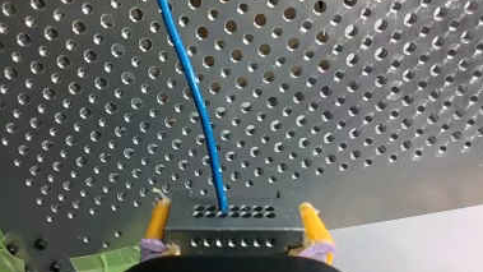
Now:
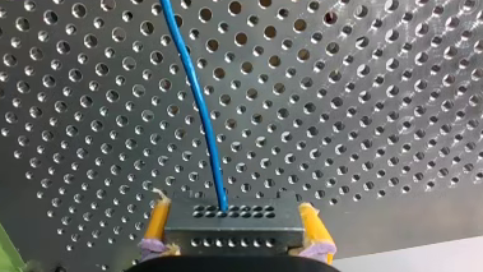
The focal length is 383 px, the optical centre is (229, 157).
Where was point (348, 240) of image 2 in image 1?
[336, 210]
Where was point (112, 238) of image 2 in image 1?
[94, 208]
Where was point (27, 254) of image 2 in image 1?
[5, 227]
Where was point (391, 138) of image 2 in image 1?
[379, 104]
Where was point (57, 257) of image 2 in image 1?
[38, 229]
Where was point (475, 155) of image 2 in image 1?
[464, 122]
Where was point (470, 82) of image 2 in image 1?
[460, 45]
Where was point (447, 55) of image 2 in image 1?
[437, 16]
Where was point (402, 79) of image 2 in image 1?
[390, 41]
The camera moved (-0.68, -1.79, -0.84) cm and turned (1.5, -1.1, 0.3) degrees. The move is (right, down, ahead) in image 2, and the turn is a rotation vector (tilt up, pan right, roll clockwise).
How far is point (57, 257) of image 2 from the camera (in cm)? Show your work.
In image 1: (38, 229)
Lens distortion: small
Without the rotation = (38, 229) rotated by (-1.5, 1.1, -0.3) degrees = (47, 240)
Shift in y = 240 - 257 = -17 px
Pixels from centre = 240 - 157 = 83 px
Depth = (focal length * move down - pixels from centre * move ahead) / shift = (383 * (-1.79) - 83 * (-0.84)) / (-17) = (-685.57 - (-69.72)) / (-17) = -615.85 / (-17) = 36.2 cm
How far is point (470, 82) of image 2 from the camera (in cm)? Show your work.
In image 1: (460, 45)
Lens distortion: small
Without the rotation = (460, 45) rotated by (-1.5, 1.1, -0.3) degrees = (468, 53)
Shift in y = 53 - 82 = -29 px
Pixels from centre = 53 - 157 = -104 px
Depth = (focal length * move down - pixels from centre * move ahead) / shift = (383 * (-1.79) - (-104) * (-0.84)) / (-29) = (-685.57 - 87.36) / (-29) = -772.93 / (-29) = 26.7 cm
